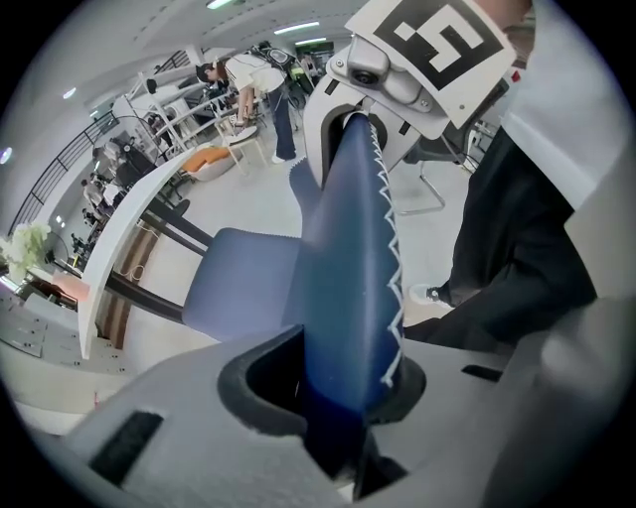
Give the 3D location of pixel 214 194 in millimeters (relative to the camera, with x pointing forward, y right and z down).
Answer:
(1609, -1314, -722)

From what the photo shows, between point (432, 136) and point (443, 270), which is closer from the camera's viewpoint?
point (432, 136)

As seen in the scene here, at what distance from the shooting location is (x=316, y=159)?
0.14m

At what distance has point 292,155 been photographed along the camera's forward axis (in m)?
1.62

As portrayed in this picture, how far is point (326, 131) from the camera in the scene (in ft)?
0.38

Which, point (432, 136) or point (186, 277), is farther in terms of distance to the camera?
point (186, 277)

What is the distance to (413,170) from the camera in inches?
49.93

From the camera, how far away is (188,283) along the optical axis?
1.03m

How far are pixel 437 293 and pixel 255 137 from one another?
6.637 ft

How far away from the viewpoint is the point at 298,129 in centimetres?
220.7

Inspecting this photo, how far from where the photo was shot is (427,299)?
716 millimetres

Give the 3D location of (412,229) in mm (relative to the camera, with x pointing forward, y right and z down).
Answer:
(975, 688, -160)

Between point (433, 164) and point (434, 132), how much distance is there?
1.92 meters

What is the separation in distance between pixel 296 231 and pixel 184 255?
1184 mm

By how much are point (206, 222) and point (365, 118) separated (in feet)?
5.91

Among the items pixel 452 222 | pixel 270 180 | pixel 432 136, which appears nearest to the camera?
pixel 432 136

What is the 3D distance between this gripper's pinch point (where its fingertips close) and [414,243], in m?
1.05

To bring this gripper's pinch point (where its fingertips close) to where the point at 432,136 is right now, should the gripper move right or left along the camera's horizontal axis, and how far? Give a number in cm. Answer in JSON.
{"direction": "right", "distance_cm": 8.4}

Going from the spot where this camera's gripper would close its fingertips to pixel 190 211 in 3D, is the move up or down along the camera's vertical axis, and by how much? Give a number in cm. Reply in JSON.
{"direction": "up", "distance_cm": 57.7}

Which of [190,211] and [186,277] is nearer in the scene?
[186,277]

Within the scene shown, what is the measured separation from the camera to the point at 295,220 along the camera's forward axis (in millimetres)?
1159

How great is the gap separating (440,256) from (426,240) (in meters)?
0.15

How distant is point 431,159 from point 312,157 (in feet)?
3.08

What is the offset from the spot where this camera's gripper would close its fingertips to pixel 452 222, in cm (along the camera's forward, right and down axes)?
(83.6, 106.6, -28.5)

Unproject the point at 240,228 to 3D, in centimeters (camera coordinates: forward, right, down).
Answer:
(123.0, -67.9, -20.4)

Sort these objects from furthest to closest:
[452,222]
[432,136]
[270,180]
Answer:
[270,180] → [452,222] → [432,136]

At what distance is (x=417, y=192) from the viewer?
1.13 meters
